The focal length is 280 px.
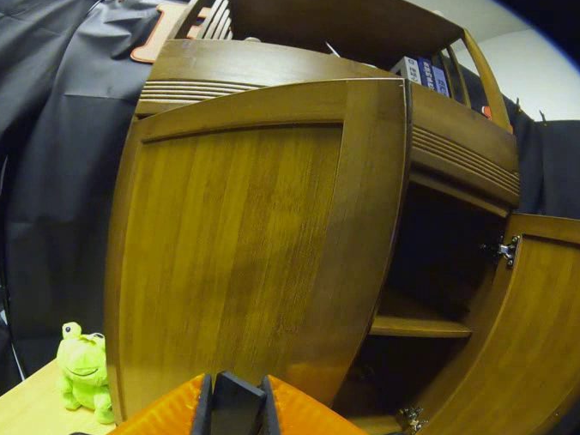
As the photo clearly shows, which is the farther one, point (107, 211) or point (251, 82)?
point (107, 211)

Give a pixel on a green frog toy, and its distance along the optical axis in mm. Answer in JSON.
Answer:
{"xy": [83, 362], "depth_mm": 303}

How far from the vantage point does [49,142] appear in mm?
424

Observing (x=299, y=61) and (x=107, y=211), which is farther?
(x=107, y=211)

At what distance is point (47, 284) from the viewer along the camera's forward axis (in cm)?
44.8

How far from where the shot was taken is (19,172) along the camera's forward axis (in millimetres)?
376

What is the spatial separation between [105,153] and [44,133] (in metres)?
0.17

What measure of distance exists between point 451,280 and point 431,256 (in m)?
0.10

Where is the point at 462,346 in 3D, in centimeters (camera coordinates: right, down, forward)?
(29.2, 21.2, 33.3)

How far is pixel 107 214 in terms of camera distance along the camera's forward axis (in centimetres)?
54.9

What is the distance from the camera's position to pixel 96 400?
0.956 ft

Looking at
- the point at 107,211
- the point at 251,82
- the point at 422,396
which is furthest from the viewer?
the point at 107,211

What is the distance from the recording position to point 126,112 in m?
0.54

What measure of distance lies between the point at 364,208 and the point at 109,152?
62.5 centimetres

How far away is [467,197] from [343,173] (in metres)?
0.27

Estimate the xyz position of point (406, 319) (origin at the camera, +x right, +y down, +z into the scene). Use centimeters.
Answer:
(17.8, 16.0, 35.4)

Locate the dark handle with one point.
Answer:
(233, 426)

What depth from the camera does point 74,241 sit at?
0.50 meters

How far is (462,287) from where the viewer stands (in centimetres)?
39.6
